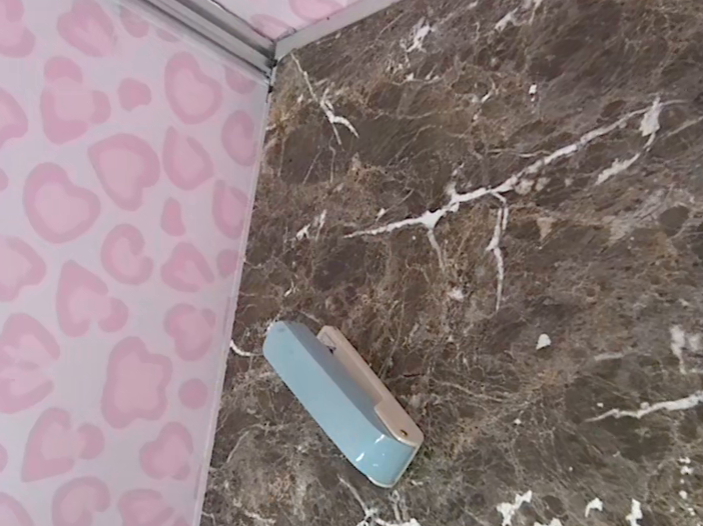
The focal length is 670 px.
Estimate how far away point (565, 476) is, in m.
0.408
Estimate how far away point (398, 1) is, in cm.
60.7
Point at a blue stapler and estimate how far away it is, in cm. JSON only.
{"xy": [321, 366], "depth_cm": 49.9}
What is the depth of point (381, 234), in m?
0.565
